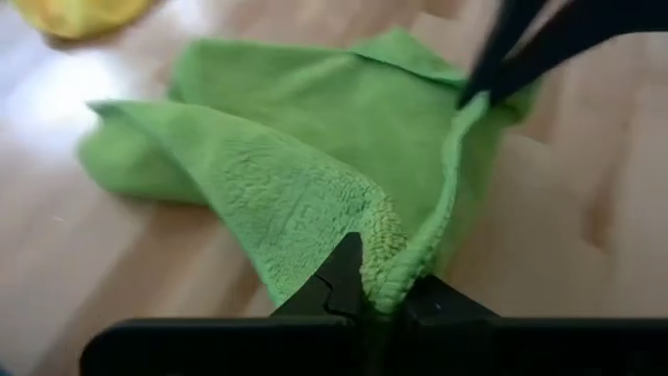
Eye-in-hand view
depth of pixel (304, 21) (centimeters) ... 32
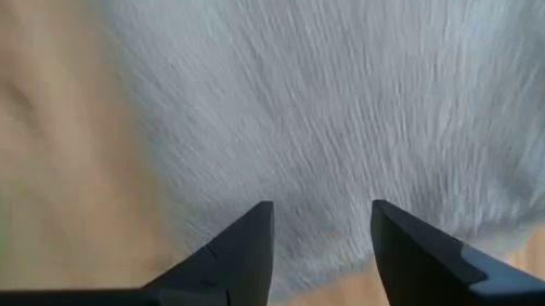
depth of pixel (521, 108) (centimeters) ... 12
